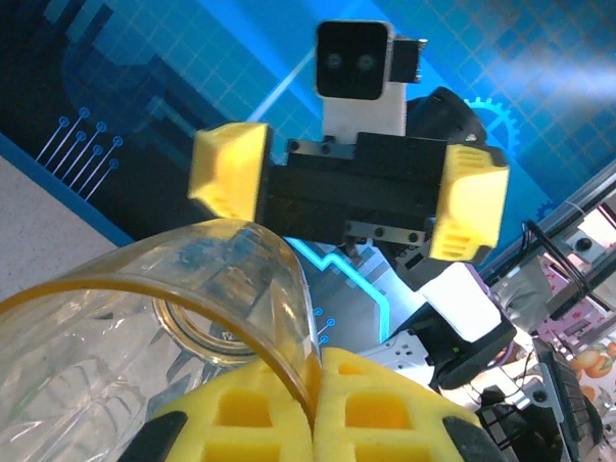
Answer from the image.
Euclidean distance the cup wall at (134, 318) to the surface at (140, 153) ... 668 millimetres
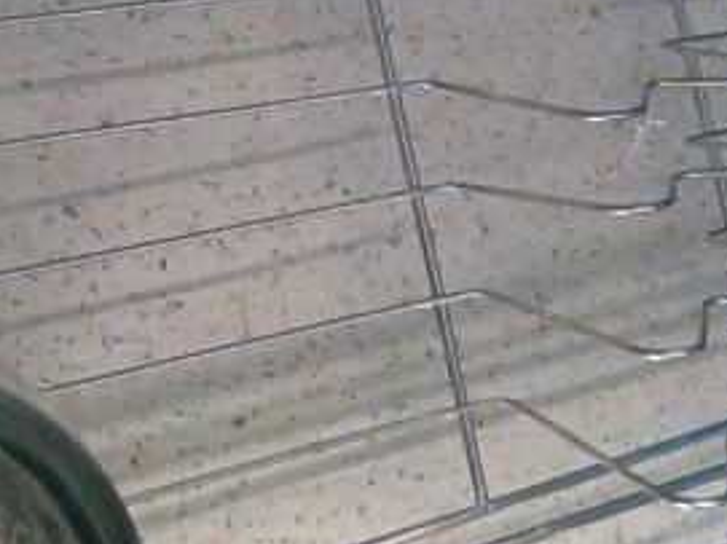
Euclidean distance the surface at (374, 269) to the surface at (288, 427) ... 53 millimetres
